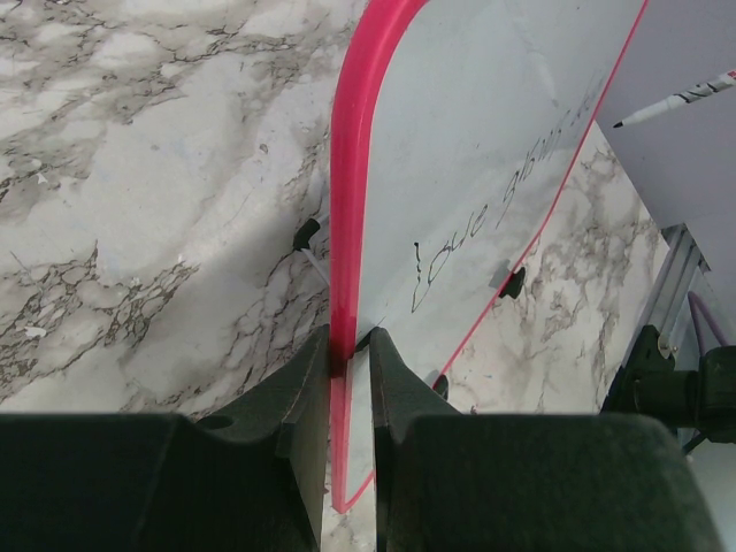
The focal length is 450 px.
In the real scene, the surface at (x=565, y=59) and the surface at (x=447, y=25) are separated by 132 millimetres, point to point.
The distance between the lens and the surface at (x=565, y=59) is 194 millimetres.
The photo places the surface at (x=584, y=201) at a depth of 560 millimetres.
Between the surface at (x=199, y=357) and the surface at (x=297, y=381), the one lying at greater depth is the surface at (x=199, y=357).
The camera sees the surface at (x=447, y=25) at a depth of 91 millimetres.
